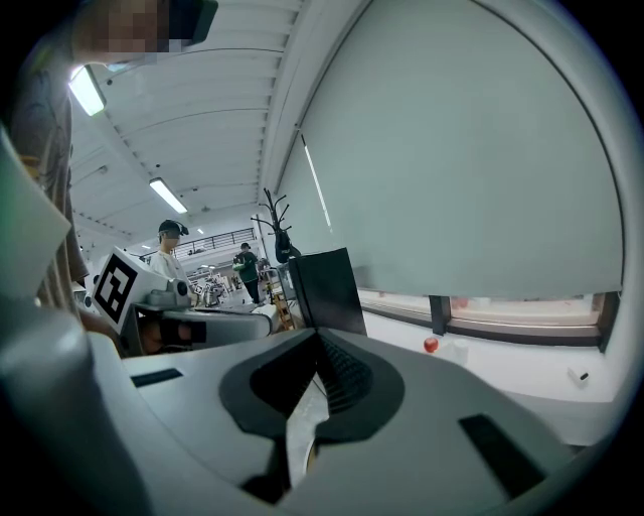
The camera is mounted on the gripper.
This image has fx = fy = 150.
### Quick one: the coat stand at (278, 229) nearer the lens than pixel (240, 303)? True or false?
True.

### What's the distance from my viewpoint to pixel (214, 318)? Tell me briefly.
About 0.12 m from the camera.

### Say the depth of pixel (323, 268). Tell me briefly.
0.89 m from the camera.

